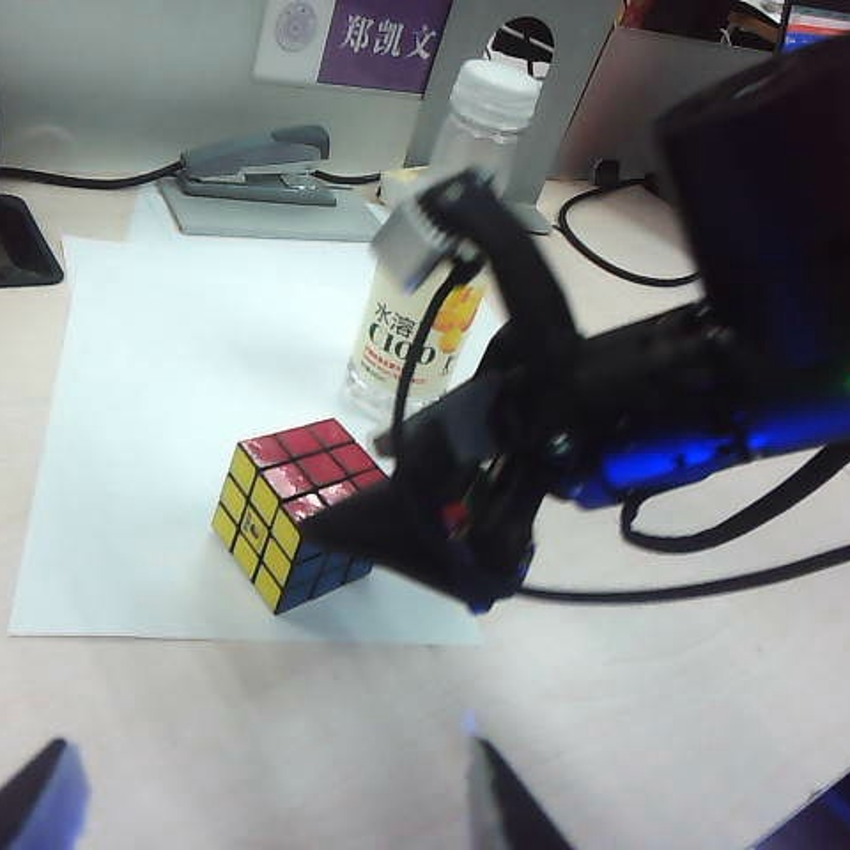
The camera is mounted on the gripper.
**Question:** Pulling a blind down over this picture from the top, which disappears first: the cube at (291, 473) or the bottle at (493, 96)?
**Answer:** The bottle

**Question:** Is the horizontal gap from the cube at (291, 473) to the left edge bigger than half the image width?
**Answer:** No

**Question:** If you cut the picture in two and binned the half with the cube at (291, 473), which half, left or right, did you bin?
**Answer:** Left

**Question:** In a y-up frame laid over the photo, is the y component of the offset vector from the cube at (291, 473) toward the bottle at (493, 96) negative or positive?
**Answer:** Positive

